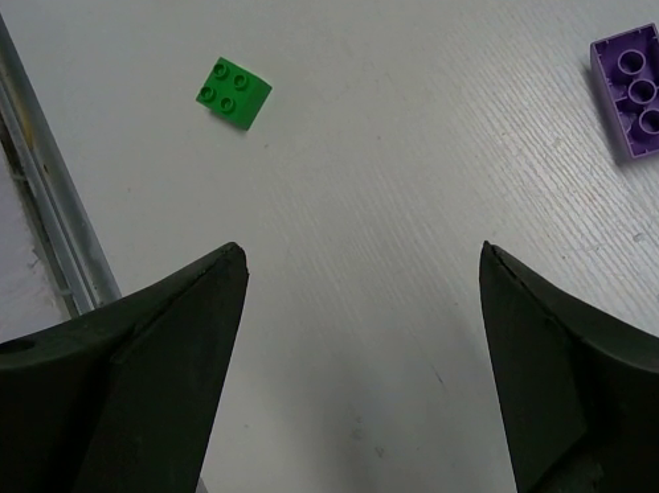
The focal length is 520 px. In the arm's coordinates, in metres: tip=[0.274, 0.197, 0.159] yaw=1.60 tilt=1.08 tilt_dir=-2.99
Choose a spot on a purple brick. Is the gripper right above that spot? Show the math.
Purple brick: at (638, 86)
Going straight down, the gripper lands at: (430, 273)
Gap right in the picture ≈ 0.110 m
Gap up in the picture ≈ 0.093 m
Picture right, in the arm's axes = (cos(yaw), sin(yaw)) = (cos(1.60), sin(1.60)) = (-0.029, 1.000)
Picture up, in the arm's axes = (-sin(yaw), cos(yaw)) = (-1.000, -0.029)
Move = gap right × picture right + gap up × picture up = 0.110 × (-0.029, 1.000) + 0.093 × (-1.000, -0.029) = (-0.096, 0.107) m
Target = tip + move = (0.274, 0.197) + (-0.096, 0.107) = (0.178, 0.304) m
Distance to move = √((-0.096)² + 0.107²) = 0.144 m
Lined up (within 0.02 m)? 0.144 ≥ 0.02, so no
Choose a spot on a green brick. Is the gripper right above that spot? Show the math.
Green brick: at (234, 93)
Going straight down, the gripper lands at: (430, 273)
Gap right in the picture ≈ -0.116 m
Gap up in the picture ≈ 0.108 m
Picture right, in the arm's axes = (cos(yaw), sin(yaw)) = (cos(1.60), sin(1.60)) = (-0.029, 1.000)
Picture up, in the arm's axes = (-sin(yaw), cos(yaw)) = (-1.000, -0.029)
Move = gap right × picture right + gap up × picture up = -0.116 × (-0.029, 1.000) + 0.108 × (-1.000, -0.029) = (-0.105, -0.119) m
Target = tip + move = (0.274, 0.197) + (-0.105, -0.119) = (0.169, 0.078) m
Distance to move = √((-0.105)² + (-0.119)²) = 0.159 m
Lined up (within 0.02 m)? 0.159 ≥ 0.02, so no
